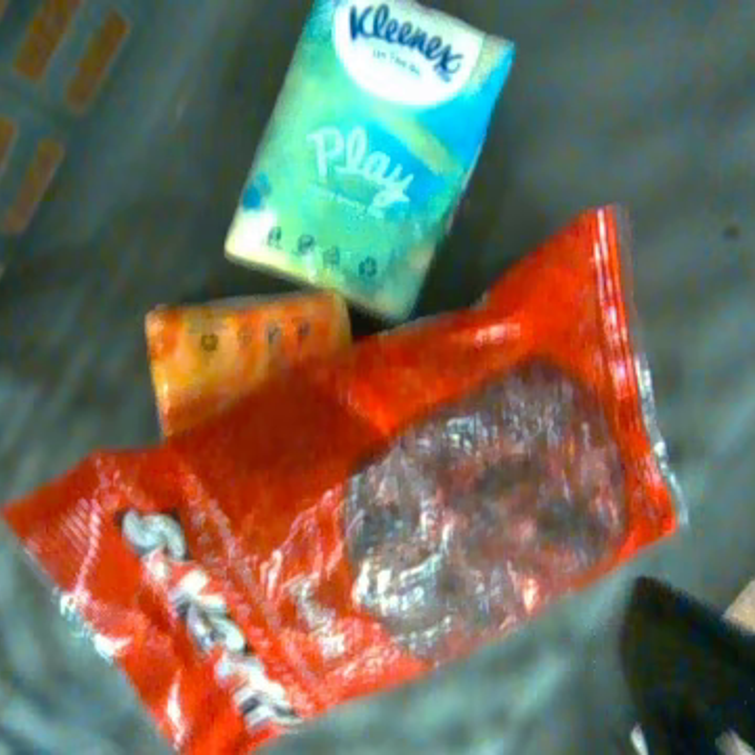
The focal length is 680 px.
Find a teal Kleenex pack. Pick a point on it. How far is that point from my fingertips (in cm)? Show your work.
Where the fingertips would meet: at (296, 619), depth ≈ 9.5 cm
Teal Kleenex pack: at (397, 74), depth ≈ 16.6 cm
Ahead = object depth - fingertip depth = 16.6 - 9.5 = 7.1 cm
Right of the fingertips ≈ 2.4 cm
Down from the fingertips ≈ -10.8 cm
Total distance = √(ahead² + right² + down²) = √(7.1² + 2.4² + (-10.8)²) = 13.1 cm
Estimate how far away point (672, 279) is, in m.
0.201
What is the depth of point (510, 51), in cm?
17.0
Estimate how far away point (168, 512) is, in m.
0.155
